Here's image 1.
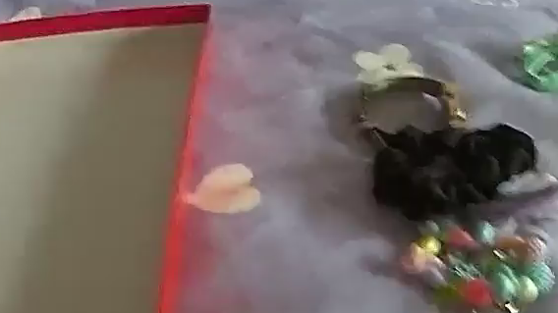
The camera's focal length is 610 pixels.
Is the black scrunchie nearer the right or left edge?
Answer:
Right
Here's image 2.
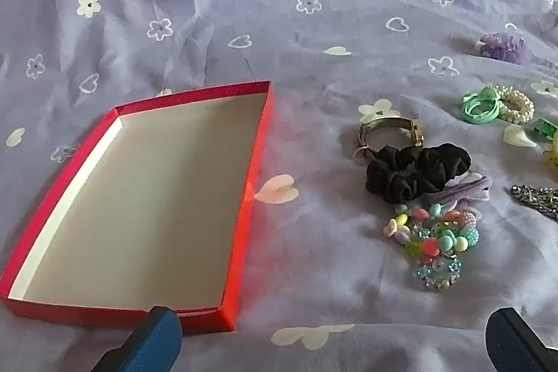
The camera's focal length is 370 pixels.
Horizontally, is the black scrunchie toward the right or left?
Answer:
Right
